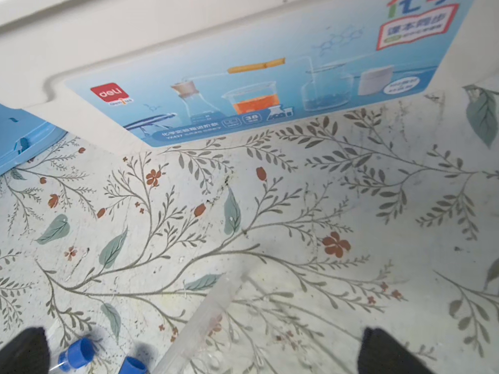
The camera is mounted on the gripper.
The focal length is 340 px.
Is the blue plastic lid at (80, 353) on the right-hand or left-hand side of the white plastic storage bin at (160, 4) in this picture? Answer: Left.
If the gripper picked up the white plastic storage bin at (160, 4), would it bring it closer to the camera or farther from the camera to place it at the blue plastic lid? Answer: Farther.
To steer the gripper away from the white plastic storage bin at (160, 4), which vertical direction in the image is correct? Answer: Down.
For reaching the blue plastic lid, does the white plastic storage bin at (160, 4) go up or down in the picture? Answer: Down.
